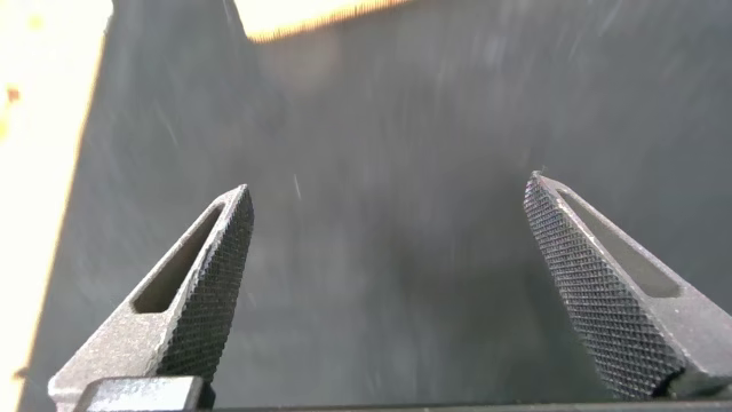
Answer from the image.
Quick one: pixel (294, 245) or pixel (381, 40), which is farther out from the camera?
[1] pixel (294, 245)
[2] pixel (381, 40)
2

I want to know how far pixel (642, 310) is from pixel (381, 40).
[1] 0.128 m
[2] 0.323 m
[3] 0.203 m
2

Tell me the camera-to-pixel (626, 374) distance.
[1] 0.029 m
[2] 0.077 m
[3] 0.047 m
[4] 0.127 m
2

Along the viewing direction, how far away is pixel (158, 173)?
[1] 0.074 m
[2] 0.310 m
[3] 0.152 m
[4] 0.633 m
2

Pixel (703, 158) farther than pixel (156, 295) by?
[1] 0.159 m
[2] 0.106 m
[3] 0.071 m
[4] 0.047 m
1

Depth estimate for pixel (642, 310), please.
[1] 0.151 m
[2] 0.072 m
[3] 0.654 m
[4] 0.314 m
2

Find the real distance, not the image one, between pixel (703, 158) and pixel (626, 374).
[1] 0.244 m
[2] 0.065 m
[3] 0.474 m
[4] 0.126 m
1

